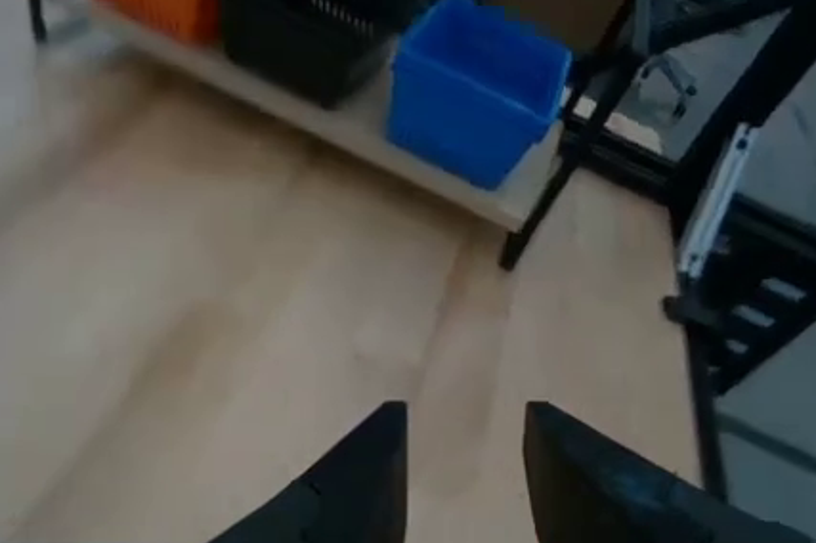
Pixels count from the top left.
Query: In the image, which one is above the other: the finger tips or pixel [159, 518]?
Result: The finger tips appear above pixel [159, 518] in the image.
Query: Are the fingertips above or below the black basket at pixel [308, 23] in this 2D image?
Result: The fingertips appear below the black basket at pixel [308, 23] in the 2D image.
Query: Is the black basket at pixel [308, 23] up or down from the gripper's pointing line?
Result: To aim directly at the black basket at pixel [308, 23], the end effector must shift, in its own frame, up.
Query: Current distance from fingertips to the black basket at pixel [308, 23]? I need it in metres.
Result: The fingertips are 0.382m from the black basket at pixel [308, 23].
